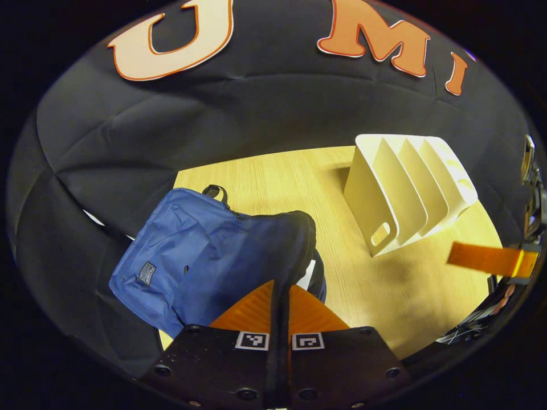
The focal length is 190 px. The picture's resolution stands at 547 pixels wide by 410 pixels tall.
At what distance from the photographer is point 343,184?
522 millimetres

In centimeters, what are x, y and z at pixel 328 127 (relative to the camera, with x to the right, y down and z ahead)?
(17.2, -28.0, 50.9)

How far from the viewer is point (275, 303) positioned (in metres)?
0.104

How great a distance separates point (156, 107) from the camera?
32.0cm

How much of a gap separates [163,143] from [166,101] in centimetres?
16.3

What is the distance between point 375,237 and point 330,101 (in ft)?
1.395

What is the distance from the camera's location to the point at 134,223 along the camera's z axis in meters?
0.586

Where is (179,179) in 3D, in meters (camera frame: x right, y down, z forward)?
(-0.337, -0.108, 0.588)

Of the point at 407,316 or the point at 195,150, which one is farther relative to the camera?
the point at 195,150

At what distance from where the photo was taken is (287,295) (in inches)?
4.53

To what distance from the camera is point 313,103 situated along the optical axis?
411 mm

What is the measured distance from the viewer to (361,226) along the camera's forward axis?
0.418 meters

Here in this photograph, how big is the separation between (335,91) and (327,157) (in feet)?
0.888

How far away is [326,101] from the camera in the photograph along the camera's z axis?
1.335 ft

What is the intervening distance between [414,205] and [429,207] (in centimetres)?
9.4

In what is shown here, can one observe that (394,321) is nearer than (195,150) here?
Yes

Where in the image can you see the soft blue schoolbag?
(186,267)
